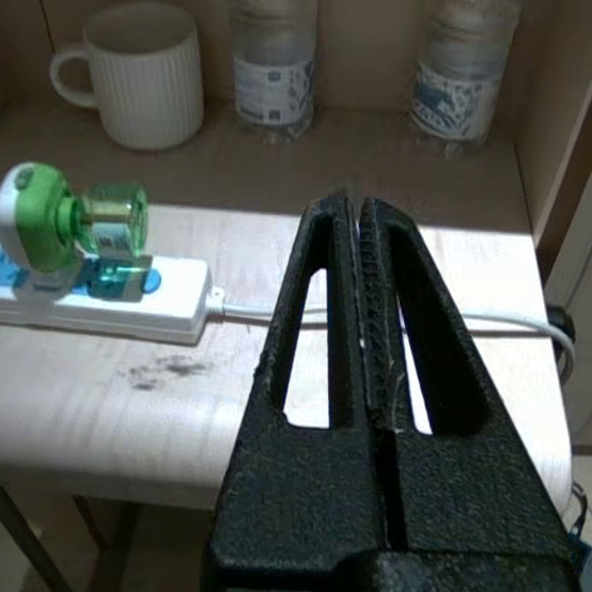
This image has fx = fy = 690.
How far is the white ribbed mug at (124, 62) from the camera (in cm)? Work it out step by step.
Actual size ≈ 12.2 cm
Opposite edges: (120, 5), (130, 147)
Size in the image = √((130 - 120)² + (147 - 5)²) = 142 px
Distance from the camera = focal length · actual size / size in the image = 690 · 12.2 / 142 = 59.3 cm
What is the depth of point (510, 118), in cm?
61.3
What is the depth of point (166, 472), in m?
0.424
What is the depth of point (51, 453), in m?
0.435
